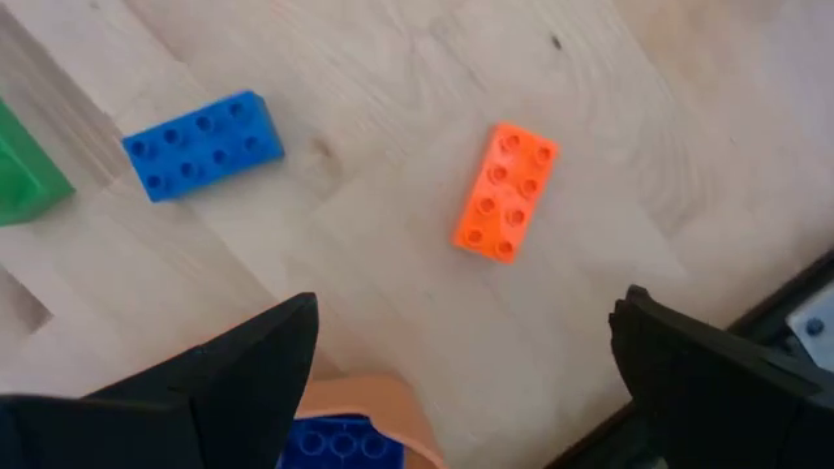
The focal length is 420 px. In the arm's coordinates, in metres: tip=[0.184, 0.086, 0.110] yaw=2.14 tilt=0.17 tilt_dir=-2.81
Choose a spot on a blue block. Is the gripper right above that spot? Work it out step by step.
Blue block: at (202, 143)
Spot straight below the gripper: (431, 231)
Gap right in the image ≈ -0.104 m
Gap up in the image ≈ 0.043 m
Image right, in the arm's axes = (cos(yaw), sin(yaw)) = (cos(2.14), sin(2.14)) = (-0.539, 0.842)
Image up, in the arm's axes = (-sin(yaw), cos(yaw)) = (-0.842, -0.539)
Move = gap right × image right + gap up × image up = -0.104 × (-0.539, 0.842) + 0.043 × (-0.842, -0.539) = (0.020, -0.111) m
Goal = tip + move = (0.184, 0.086) + (0.020, -0.111) = (0.204, -0.025) m
Length of the move = √(0.020² + (-0.111)²) = 0.113 m
Lined up (within 0.02 m)? 0.113 ≥ 0.02, so no
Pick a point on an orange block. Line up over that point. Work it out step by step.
Orange block: at (506, 192)
Spot straight below the gripper: (431, 231)
Gap right in the image ≈ 0.035 m
Gap up in the image ≈ 0.021 m
Image right, in the arm's axes = (cos(yaw), sin(yaw)) = (cos(2.14), sin(2.14)) = (-0.539, 0.842)
Image up, in the arm's axes = (-sin(yaw), cos(yaw)) = (-0.842, -0.539)
Move = gap right × image right + gap up × image up = 0.035 × (-0.539, 0.842) + 0.021 × (-0.842, -0.539) = (-0.037, 0.018) m
Goal = tip + move = (0.184, 0.086) + (-0.037, 0.018) = (0.147, 0.104) m
Length of the move = √((-0.037)² + 0.018²) = 0.041 m
Already lined up (within 0.02 m)? 0.041 ≥ 0.02, so no
